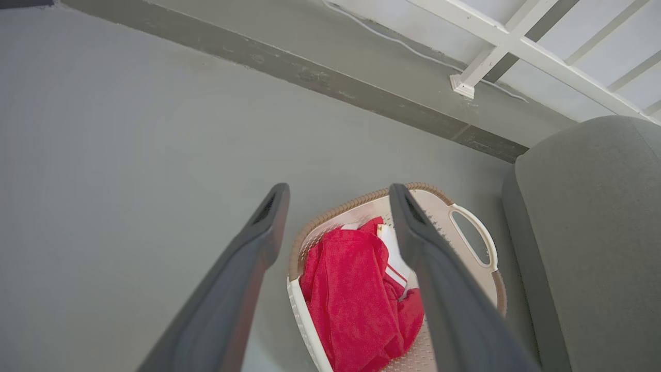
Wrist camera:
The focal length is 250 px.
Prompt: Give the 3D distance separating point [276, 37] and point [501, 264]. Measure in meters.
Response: 0.714 meters

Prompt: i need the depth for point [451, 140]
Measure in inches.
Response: 28.0 inches

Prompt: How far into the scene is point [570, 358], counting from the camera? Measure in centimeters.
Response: 36.9 centimeters

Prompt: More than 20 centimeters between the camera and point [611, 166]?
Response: yes

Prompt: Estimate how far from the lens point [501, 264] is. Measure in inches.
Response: 21.6 inches

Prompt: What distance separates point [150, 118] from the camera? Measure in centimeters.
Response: 45.2 centimeters

